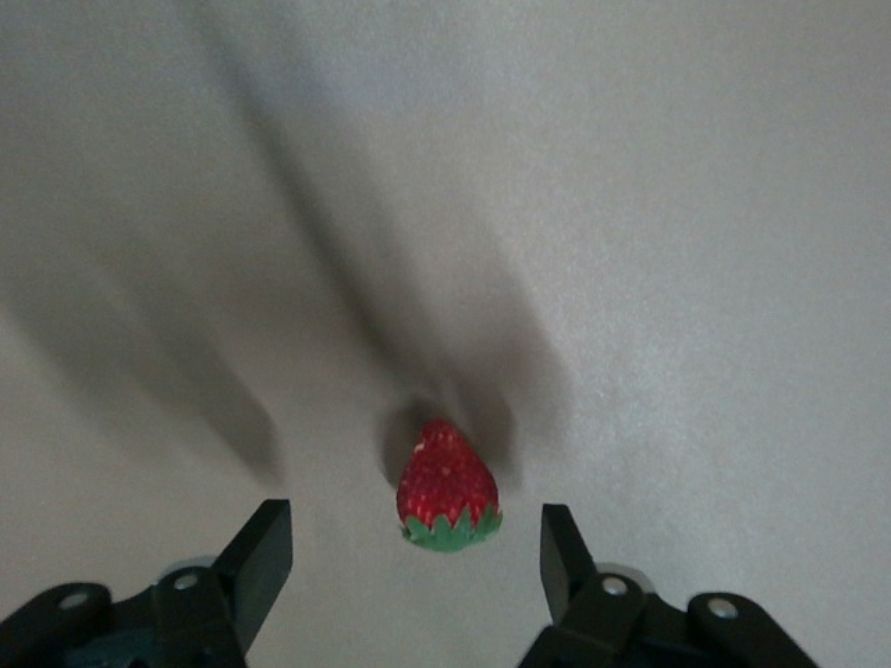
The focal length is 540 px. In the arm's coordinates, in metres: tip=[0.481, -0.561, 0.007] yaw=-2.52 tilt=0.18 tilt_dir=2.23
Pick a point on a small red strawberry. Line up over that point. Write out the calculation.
Small red strawberry: at (447, 486)
Where the gripper would land: (417, 519)
Gap right in the image: about 0.010 m
Gap up in the image: about 0.025 m
Image right, in the arm's axes = (cos(yaw), sin(yaw)) = (cos(-2.52), sin(-2.52)) = (-0.813, -0.582)
Image up, in the arm's axes = (-sin(yaw), cos(yaw)) = (0.582, -0.813)
Move = gap right * image right + gap up * image up = 0.010 * (-0.813, -0.582) + 0.025 * (0.582, -0.813) = (0.006, -0.026) m
New position = tip + move = (0.481, -0.561) + (0.006, -0.026) = (0.487, -0.587) m
Length of the move = sqrt(0.006^2 + (-0.026)^2) = 0.027 m
Lined up before moving (within 0.02 m)? 0.027 >= 0.02, so no
